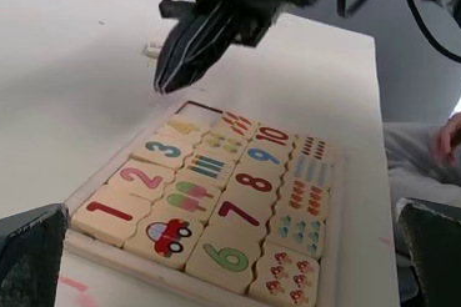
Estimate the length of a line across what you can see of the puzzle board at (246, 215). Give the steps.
Actual size ~ 12.9 cm
Edges: (109, 161), (338, 251)
Size in pixels = sqrt((338 - 109)**2 + (251 - 161)**2) = 246 px
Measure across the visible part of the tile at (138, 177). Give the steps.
Actual size ~ 2.7 cm
Edges: (117, 171), (165, 186)
Size in pixels = sqrt((165 - 117)**2 + (186 - 171)**2) = 50 px
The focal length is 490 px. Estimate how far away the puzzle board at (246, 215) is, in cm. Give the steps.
Depth = focal length * actual size / size in pixels = 490 * 12.9 / 246 = 25.7 cm
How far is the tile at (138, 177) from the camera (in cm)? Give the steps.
Depth = focal length * actual size / size in pixels = 490 * 2.7 / 50 = 26.5 cm
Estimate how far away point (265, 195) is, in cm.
27.2
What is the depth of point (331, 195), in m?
0.294
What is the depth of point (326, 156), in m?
0.337
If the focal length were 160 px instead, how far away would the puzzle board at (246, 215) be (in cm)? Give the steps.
Depth = focal length * actual size / size in pixels = 160 * 12.9 / 246 = 8.4 cm
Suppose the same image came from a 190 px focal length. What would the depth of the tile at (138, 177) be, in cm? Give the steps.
Depth = focal length * actual size / size in pixels = 190 * 2.7 / 50 = 10.3 cm
